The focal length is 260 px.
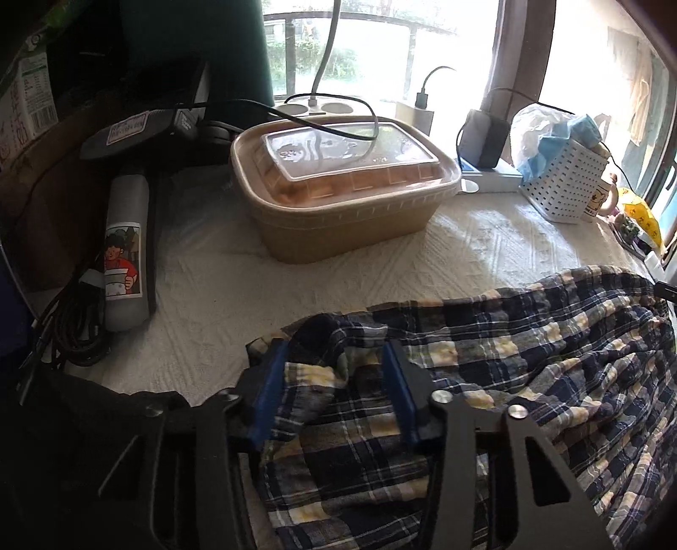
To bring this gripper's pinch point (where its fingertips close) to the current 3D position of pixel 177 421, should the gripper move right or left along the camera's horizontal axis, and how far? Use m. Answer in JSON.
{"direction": "left", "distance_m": 0.048}

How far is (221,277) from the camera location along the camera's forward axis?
0.545 feet

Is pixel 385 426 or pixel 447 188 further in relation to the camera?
pixel 447 188

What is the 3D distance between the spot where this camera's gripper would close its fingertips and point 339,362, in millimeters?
8

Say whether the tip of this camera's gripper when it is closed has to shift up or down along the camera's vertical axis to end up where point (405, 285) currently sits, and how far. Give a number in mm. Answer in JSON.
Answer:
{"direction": "up", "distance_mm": 31}

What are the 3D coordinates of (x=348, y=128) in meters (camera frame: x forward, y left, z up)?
(0.176, -0.009, 0.117)

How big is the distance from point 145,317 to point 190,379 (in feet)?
0.180

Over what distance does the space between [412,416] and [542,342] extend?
6.33 inches

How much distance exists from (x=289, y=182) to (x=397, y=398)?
0.401 feet

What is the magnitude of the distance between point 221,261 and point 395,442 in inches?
6.40

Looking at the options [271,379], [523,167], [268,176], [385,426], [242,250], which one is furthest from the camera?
[523,167]

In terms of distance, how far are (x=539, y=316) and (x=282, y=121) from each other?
260 millimetres

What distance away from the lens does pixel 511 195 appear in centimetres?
25.9

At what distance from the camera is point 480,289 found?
0.177m

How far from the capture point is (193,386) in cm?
12.3

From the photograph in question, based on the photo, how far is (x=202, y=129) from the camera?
0.481 feet

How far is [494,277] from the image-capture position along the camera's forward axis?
184mm

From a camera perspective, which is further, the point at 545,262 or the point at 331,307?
the point at 545,262

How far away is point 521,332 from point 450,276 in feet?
0.243

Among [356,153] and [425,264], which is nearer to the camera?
[356,153]

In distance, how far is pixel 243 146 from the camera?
154 mm

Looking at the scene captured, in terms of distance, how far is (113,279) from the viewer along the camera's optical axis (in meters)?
0.116

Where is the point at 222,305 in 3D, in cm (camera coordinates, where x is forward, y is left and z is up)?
(15.5, 7.4, -1.6)

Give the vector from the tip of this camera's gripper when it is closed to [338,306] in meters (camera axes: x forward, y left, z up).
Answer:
(0.032, -0.001, 0.019)

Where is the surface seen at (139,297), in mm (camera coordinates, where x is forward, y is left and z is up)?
(131, 126, -11)

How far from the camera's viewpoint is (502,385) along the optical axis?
0.133m

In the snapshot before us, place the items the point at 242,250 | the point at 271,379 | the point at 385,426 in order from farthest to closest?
the point at 242,250 → the point at 385,426 → the point at 271,379
